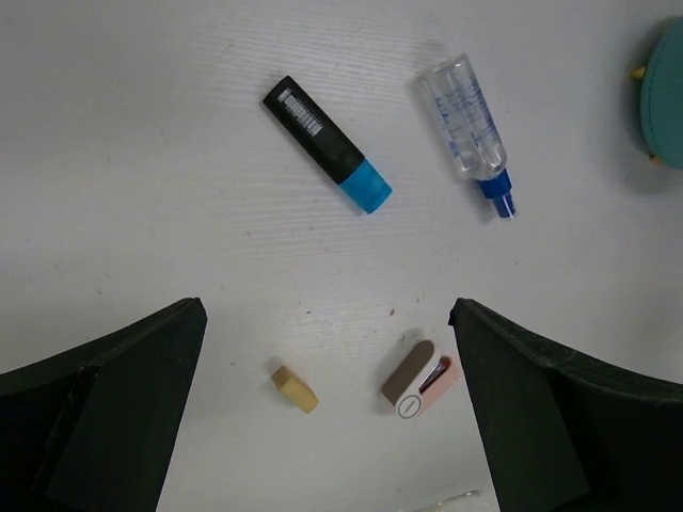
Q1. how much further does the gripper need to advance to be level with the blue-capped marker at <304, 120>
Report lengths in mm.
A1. 156 millimetres

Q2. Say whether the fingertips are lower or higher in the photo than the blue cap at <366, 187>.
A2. lower

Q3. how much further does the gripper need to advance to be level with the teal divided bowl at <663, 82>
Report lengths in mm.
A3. 255 millimetres

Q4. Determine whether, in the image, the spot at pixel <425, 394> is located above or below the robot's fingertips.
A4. below

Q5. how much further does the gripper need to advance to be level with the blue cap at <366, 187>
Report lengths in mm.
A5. 139 millimetres

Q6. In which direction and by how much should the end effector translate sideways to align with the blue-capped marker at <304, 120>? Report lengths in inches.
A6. left: 0.7 inches

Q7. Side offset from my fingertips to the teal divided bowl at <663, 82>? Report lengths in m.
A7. right: 0.276 metres

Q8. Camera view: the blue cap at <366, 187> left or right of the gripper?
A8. right

